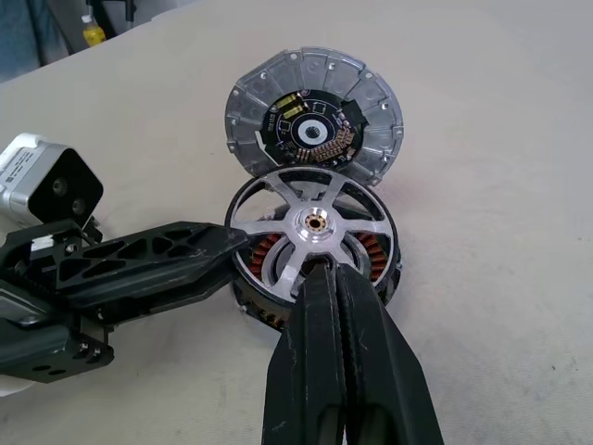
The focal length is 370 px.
depth of the lid at (315, 125)	18.7 centimetres
depth to point (523, 291)	19.1 centimetres
depth of point (194, 295)	17.4 centimetres
